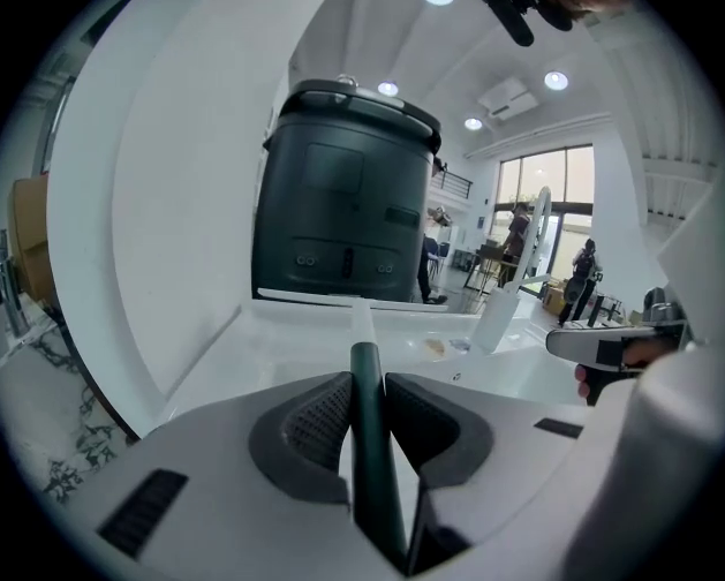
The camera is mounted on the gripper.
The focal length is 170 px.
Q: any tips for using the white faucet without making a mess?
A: turn it on gently and keep the flow aimed into the basin so it doesn't splash.
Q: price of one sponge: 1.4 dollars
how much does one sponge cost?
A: one sponge costs 1.4 dollars.
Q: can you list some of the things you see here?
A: gripper, dark green handle, white basin, faucet, big dark machine or bin, people, cardboard boxes, ceiling lights, windows
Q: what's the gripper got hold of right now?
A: it's holding a dark green handle between its two black pads.
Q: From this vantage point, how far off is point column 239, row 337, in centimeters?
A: 20.0 centimetres
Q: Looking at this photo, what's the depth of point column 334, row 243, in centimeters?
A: 45.4 centimetres
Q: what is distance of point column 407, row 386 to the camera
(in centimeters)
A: 8.7 centimetres
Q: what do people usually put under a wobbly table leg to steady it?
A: a folded piece of paper or cardboard
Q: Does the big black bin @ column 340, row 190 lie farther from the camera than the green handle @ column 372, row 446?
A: yes
